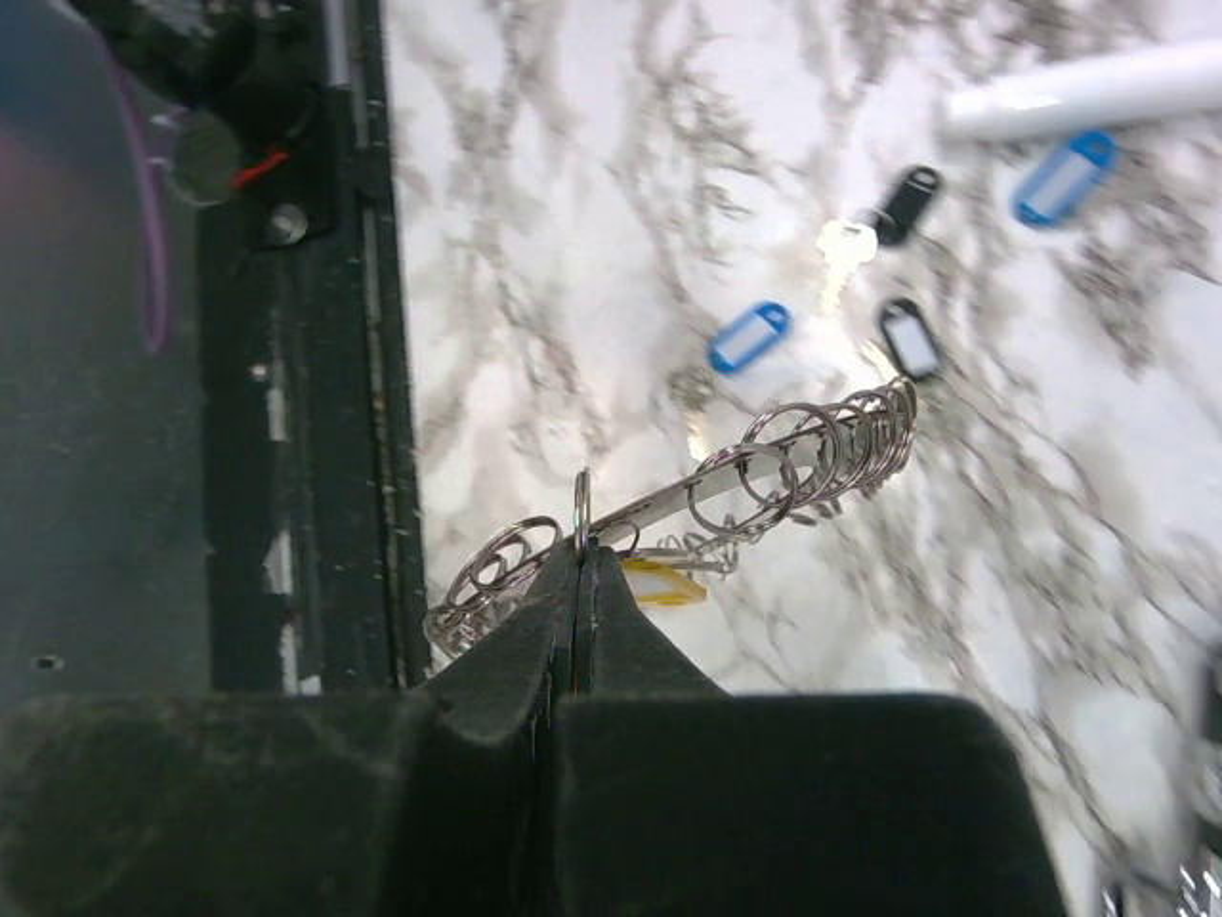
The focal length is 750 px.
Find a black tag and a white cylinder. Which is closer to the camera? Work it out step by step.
Black tag: at (919, 186), depth ≈ 38.8 cm
White cylinder: at (1169, 81), depth ≈ 33.7 cm
Compare the depths: 33.7 < 38.8
Answer: white cylinder
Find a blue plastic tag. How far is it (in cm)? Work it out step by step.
Position in the image: (760, 325)
Edge pixels: (711, 363), (786, 310)
Span in the image = √((786 - 711)² + (363 - 310)²) = 92 px
Actual span ≈ 4.8 cm
Distance from the camera = focal length × actual span / span in the image = 750 × 4.8 / 92 = 39.1 cm
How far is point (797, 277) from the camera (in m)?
0.401
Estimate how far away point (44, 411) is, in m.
0.537
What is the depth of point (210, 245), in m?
0.520
